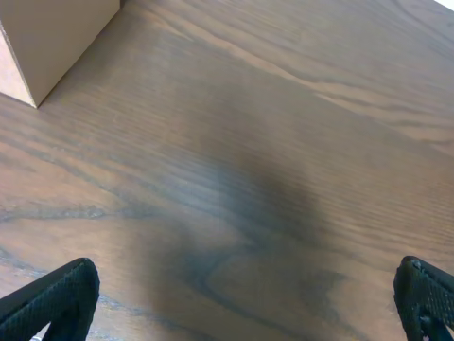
Q1. Measured only along the gripper's pointing direction, how far away from the fingertips is the tan box located at [43, 39]? Use centimeters.
A1. approx. 14.5 cm

Q2. Give me the in-plane correction for aiming the gripper at the tan box located at [43, 39]. Use centimeters.
A2. left: 13.3 cm / up: 6.6 cm

